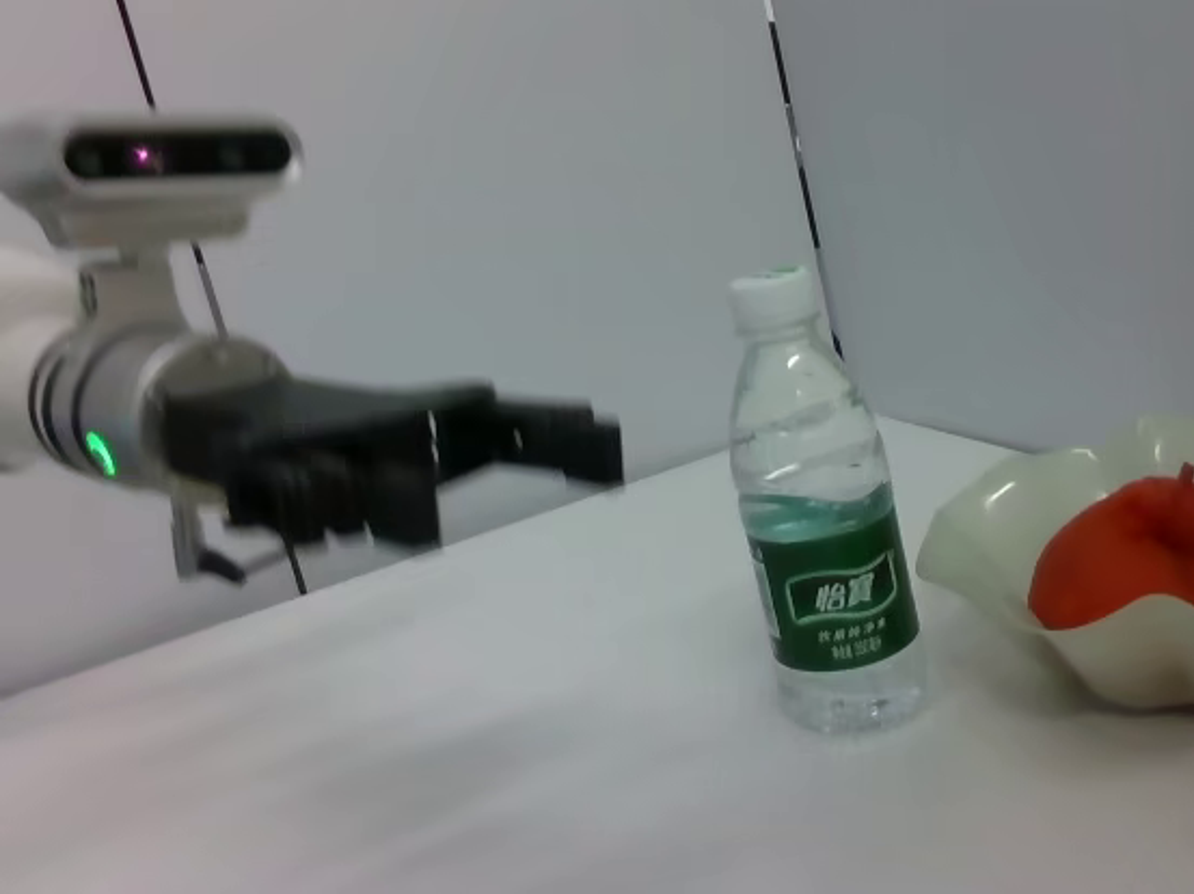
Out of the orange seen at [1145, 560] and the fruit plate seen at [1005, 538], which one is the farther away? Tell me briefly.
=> Looks like the fruit plate.
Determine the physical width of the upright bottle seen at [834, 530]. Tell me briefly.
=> Best guess: 58 millimeters.
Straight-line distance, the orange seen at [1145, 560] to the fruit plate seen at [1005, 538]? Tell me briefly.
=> That's roughly 107 millimeters.
